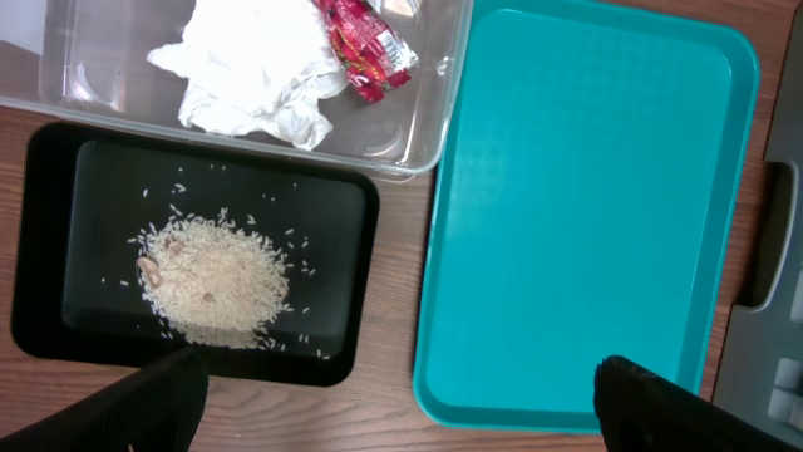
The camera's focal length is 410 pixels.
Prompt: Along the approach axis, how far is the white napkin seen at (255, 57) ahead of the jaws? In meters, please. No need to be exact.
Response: about 0.29 meters

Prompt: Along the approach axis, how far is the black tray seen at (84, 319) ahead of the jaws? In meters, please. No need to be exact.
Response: about 0.22 meters

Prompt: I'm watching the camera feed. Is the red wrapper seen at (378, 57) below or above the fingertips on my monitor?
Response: above

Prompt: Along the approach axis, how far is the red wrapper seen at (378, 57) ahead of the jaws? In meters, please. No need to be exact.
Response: about 0.30 meters

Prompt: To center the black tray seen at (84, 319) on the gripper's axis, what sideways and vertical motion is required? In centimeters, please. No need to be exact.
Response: 28 centimeters to the left / 16 centimeters down

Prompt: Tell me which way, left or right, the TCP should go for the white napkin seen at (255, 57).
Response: left

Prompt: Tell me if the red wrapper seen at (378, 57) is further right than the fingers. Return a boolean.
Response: false

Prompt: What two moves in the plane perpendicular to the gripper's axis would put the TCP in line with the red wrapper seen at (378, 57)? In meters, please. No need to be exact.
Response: 0.02 meters to the left / 0.05 meters up

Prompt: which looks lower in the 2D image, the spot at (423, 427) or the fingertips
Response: the spot at (423, 427)

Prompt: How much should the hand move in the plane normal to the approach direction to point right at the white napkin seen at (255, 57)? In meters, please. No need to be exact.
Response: 0.12 meters to the left / 0.05 meters up

